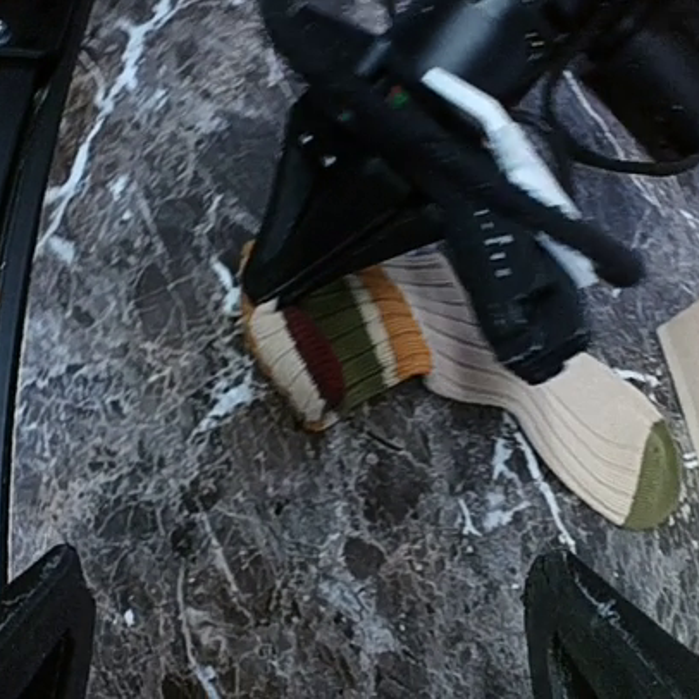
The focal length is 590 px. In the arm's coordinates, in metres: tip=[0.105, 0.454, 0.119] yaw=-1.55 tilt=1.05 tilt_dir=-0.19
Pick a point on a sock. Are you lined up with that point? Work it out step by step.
Sock: pixel (591, 424)
Going straight down, the gripper lands at: (206, 599)
Error right in the image ≈ 0.183 m
Error up in the image ≈ 0.077 m
Image right, in the arm's axes = (cos(yaw), sin(yaw)) = (cos(-1.55), sin(-1.55)) = (0.021, -1.000)
Image up, in the arm's axes = (-sin(yaw), cos(yaw)) = (1.000, 0.021)
Move = error right × image right + error up × image up = 0.183 × (0.021, -1.000) + 0.077 × (1.000, 0.021) = (0.081, -0.181) m
New position = tip + move = (0.105, 0.454) + (0.081, -0.181) = (0.186, 0.273) m
Length of the move = √(0.081² + (-0.181)²) = 0.198 m
Lined up (within 0.02 m)? 0.198 ≥ 0.02, so no
